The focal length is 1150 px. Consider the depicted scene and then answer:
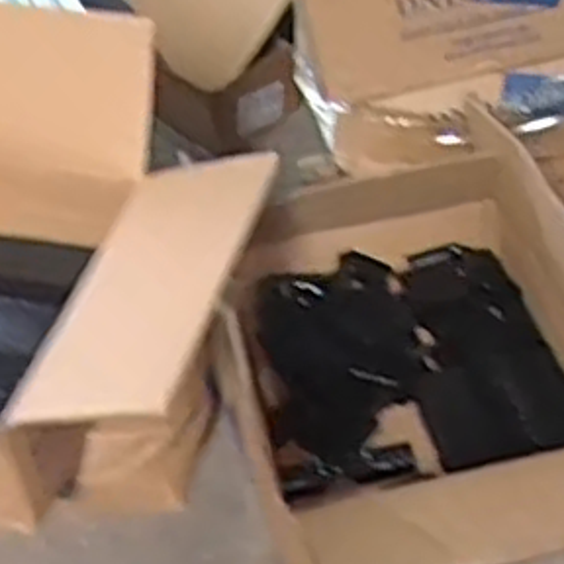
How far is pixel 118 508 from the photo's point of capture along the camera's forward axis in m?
1.048

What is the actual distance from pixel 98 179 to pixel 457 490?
409 mm

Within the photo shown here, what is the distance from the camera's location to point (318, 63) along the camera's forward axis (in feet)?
3.296

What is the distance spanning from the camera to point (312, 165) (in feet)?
3.718

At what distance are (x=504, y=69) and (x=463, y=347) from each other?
0.838ft

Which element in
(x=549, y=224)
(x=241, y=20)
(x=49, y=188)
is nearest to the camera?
(x=549, y=224)

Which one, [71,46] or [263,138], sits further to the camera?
[263,138]

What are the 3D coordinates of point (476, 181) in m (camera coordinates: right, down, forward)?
(0.183, -0.095, 1.070)

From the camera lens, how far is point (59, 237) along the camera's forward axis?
1.061 m

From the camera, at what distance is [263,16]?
1351mm

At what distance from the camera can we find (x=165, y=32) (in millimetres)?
1496

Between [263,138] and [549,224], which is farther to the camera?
[263,138]

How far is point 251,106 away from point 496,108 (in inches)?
19.08

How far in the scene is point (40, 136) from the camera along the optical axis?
1.008m

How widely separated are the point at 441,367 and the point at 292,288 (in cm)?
16.3

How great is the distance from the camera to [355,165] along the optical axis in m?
1.088

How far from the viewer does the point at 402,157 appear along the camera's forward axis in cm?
106.6

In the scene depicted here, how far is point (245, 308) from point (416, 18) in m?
0.327

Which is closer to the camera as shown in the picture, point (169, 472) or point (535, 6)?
point (535, 6)

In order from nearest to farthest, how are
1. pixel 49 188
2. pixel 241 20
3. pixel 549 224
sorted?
1. pixel 549 224
2. pixel 49 188
3. pixel 241 20

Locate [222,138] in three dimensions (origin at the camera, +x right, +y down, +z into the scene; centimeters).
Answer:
(-7.2, -17.4, 137.6)

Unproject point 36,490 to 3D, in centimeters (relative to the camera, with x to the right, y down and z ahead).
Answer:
(-18.1, 15.2, 87.5)

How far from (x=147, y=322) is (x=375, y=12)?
330mm
